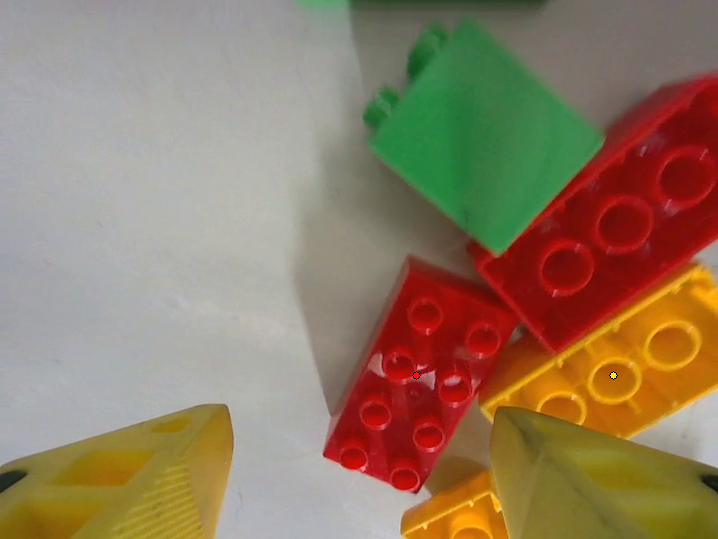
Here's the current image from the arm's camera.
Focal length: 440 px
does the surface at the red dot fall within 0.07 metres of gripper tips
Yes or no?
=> Yes
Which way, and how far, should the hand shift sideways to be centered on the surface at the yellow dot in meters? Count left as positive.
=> -0.066
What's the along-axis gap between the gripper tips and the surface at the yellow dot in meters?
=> 0.022
